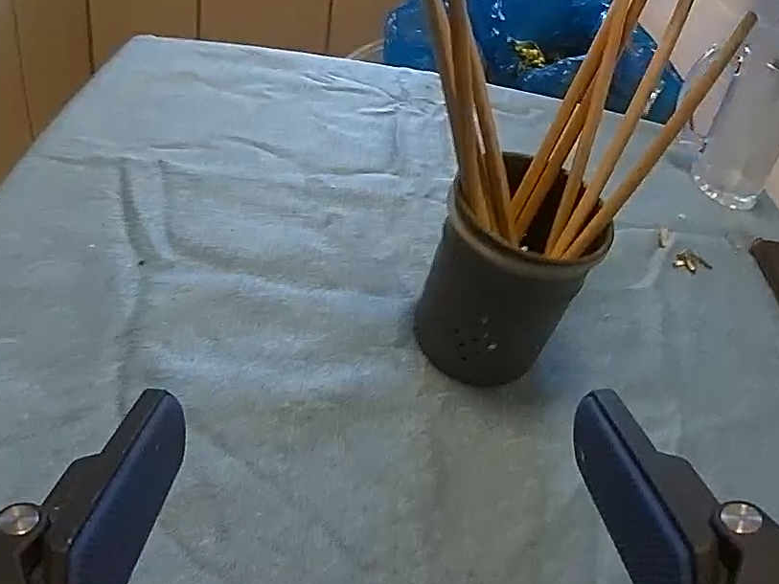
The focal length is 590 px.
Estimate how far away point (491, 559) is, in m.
0.24
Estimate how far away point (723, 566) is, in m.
0.07
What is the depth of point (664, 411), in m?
0.32
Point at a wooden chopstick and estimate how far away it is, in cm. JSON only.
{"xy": [684, 112], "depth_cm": 24.4}
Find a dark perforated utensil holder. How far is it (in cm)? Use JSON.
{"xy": [492, 303], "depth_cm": 27.1}
